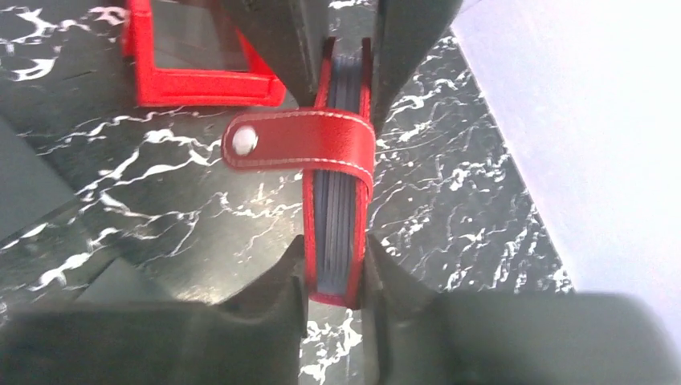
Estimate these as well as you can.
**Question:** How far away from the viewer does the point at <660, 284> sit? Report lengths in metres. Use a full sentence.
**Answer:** From the lens, the point at <660, 284> is about 0.572 m away.

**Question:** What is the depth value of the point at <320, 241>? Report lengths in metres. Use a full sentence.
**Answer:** The distance between the lens and the point at <320, 241> is 0.119 m.

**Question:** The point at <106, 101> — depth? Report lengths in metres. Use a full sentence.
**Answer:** In this image, the depth of the point at <106, 101> is roughly 0.269 m.

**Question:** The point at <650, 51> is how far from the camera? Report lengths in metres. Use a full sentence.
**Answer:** The point at <650, 51> lies at roughly 0.450 m from the camera.

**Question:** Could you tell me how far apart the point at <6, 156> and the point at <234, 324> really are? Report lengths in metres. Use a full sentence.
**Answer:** The 3D distance between the point at <6, 156> and the point at <234, 324> comes to 0.257 m.

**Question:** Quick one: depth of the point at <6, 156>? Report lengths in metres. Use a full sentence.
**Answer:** From the viewpoint of this photo, the point at <6, 156> is 0.210 m away.

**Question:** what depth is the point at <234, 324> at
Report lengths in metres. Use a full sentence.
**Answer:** Measured from the camera, the point at <234, 324> is 0.042 m away.

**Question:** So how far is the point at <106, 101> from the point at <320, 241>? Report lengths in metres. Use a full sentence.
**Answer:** The distance separating the point at <106, 101> and the point at <320, 241> is roughly 0.248 m.

